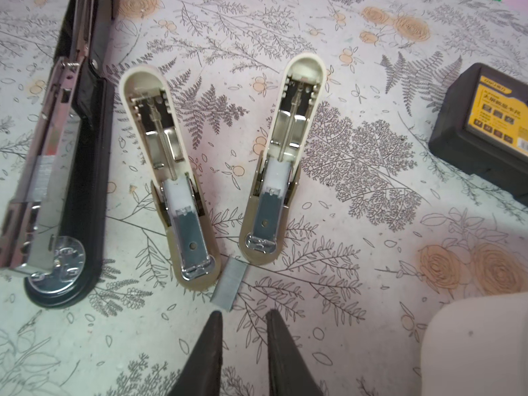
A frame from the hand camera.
Q: Determine whether the beige stapler at (145, 92) is narrower than 4cm.
1) Yes
2) No
A: 1
Q: Camera-to-beige stapler at (145, 92) range?
1) 10.5cm
2) 4.8cm
A: 1
Q: Estimate the camera's range to the grey staple strip.
1) 7.3cm
2) 13.3cm
A: 2
Q: Work out how far the long black stapler at (49, 249) is from the camera's viewpoint.
1) 10.8cm
2) 6.4cm
A: 1
